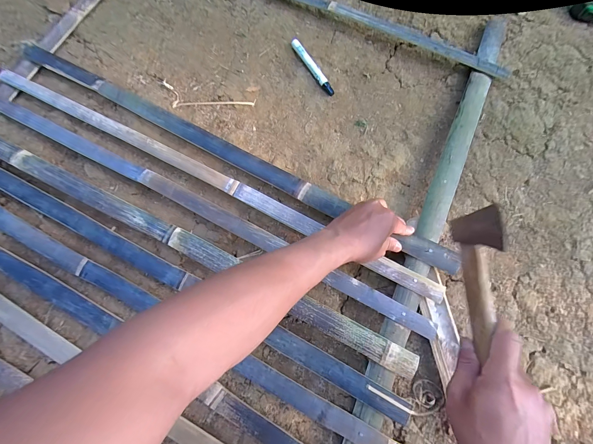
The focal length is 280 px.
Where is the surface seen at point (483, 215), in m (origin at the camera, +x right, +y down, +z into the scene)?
(0.190, -0.007, 0.283)

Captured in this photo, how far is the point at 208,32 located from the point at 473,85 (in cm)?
54.7

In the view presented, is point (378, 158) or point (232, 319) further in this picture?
point (378, 158)

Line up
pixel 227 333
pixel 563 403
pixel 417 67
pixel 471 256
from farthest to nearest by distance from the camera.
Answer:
pixel 417 67
pixel 563 403
pixel 471 256
pixel 227 333

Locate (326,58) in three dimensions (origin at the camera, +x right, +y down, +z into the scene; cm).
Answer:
(6.1, -33.8, 57.5)

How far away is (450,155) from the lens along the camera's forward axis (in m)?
0.491

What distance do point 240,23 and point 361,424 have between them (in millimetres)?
763

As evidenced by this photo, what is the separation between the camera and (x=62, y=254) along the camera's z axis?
0.444m

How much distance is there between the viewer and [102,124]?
495mm

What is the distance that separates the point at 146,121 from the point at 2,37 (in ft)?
1.365

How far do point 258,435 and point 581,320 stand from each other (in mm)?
516

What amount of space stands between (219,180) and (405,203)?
32.6cm

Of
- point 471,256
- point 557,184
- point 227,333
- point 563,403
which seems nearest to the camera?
point 227,333

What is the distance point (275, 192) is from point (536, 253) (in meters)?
0.451

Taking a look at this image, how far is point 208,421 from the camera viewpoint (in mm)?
396

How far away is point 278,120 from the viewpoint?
1.762ft

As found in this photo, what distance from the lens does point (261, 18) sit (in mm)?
603

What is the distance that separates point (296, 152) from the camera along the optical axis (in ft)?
1.702

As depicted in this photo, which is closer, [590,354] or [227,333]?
[227,333]

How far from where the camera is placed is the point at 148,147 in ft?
1.603

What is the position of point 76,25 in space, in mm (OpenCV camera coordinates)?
(-468, -419, 593)

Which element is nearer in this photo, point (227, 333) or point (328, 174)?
point (227, 333)

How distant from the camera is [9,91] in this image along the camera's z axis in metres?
0.534
